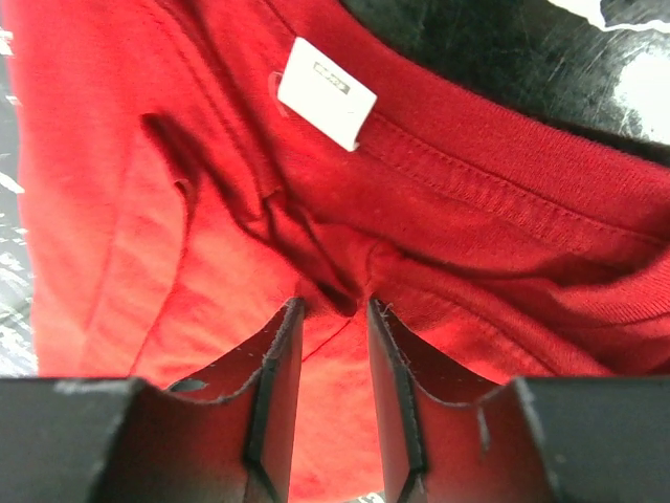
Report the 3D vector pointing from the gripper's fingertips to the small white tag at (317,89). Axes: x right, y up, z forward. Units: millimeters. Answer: (-4, 63, -43)
